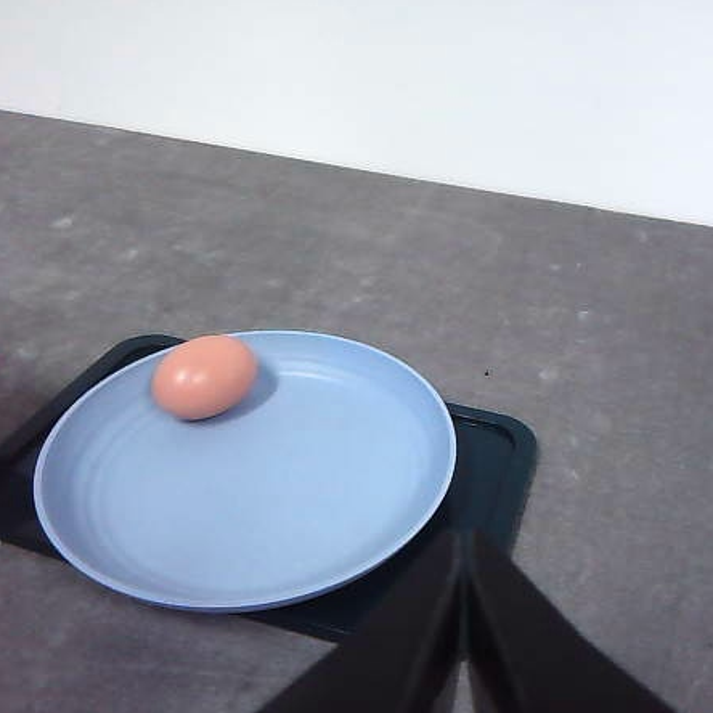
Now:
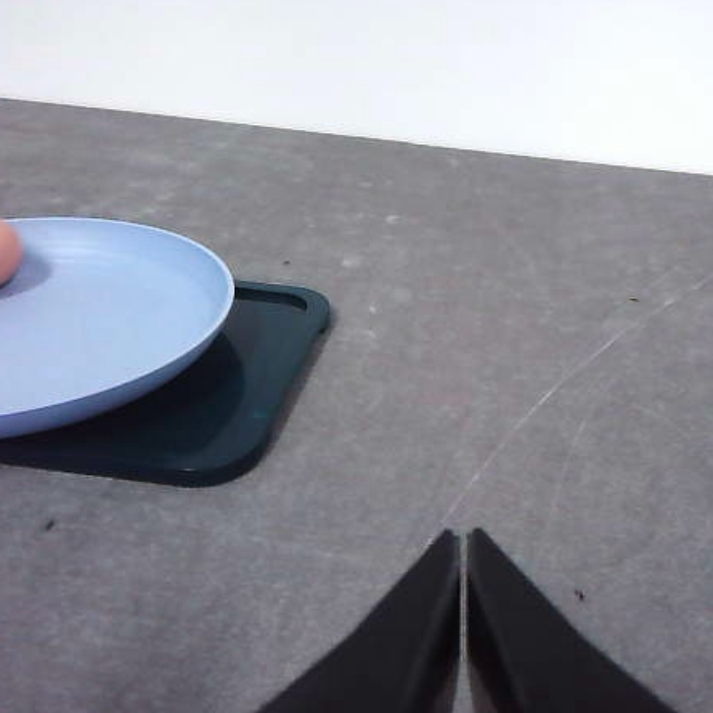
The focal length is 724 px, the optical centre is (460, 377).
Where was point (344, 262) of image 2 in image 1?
[541, 375]
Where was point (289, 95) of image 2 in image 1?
[480, 157]
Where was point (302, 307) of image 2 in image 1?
[509, 441]
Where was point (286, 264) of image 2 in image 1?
[487, 375]
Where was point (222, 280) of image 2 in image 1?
[443, 423]
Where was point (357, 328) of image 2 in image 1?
[560, 466]
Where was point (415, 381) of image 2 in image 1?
[624, 545]
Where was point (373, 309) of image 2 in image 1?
[574, 441]
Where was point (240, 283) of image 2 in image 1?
[450, 408]
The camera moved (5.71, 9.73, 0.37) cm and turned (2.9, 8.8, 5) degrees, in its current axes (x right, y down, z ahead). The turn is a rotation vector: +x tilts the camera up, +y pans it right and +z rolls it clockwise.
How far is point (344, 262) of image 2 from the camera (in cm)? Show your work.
Match in image 1: (541, 375)
Lens distortion: small
With the camera's turn undone = (541, 375) rotated by (-2.9, -8.8, -5) degrees = (431, 409)
Parallax in y = 409 - 262 = 147 px
Pixels from centre = 409 - 377 = 32 px
Depth = (focal length * move down - pixels from centre * move ahead) / parallax = (724 * 9.73 - 32 * 0.37) / 147 = (7044.52 - 11.84) / 147 = 7032.68 / 147 = 47.8 cm
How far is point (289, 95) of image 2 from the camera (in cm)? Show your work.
Match in image 1: (480, 157)
Lens distortion: small
With the camera's turn undone = (480, 157) rotated by (-2.9, -8.8, -5) degrees = (351, 199)
Parallax in y = 199 - 95 = 104 px
Pixels from centre = 199 - 377 = -178 px
Depth = (focal length * move down - pixels from centre * move ahead) / parallax = (724 * 9.73 - (-178) * 0.37) / 104 = (7044.52 - (-65.86)) / 104 = 7110.38 / 104 = 68.4 cm
